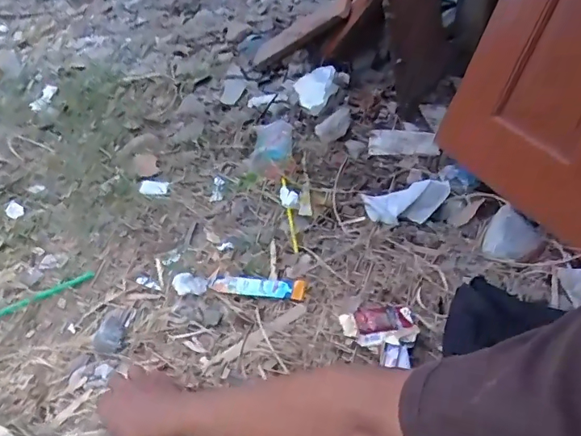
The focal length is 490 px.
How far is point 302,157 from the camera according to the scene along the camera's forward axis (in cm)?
101.9

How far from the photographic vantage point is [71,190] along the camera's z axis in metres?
1.00

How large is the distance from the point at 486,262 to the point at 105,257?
0.62 meters

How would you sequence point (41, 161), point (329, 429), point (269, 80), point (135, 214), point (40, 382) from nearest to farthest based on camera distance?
point (329, 429)
point (40, 382)
point (135, 214)
point (41, 161)
point (269, 80)

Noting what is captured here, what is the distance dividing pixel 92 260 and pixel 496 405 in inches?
28.34

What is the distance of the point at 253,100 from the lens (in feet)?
4.04

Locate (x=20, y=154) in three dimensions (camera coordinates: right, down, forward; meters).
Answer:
(-0.616, -0.145, 1.125)

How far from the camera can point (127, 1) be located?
79.42 inches

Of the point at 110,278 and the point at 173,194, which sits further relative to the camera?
the point at 173,194

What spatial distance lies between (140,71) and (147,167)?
0.55 meters

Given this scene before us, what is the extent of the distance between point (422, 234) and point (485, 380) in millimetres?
580

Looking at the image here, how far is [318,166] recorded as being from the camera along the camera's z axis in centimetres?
101.0

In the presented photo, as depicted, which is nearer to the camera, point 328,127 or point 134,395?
point 134,395

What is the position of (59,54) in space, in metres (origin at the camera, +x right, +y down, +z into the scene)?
(-0.764, -0.540, 1.629)

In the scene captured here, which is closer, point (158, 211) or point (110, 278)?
point (110, 278)

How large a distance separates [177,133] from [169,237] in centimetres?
36.0

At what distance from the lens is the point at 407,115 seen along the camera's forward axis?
1.17 m

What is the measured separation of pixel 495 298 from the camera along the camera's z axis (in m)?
0.65

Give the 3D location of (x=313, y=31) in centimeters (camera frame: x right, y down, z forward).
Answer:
(5.8, -46.7, 123.6)

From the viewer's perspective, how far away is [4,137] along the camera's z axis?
1.21 m

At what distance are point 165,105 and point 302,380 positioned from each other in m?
1.03

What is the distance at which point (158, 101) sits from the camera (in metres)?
1.29

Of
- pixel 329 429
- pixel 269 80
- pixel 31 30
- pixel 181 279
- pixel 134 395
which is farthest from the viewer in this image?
pixel 31 30
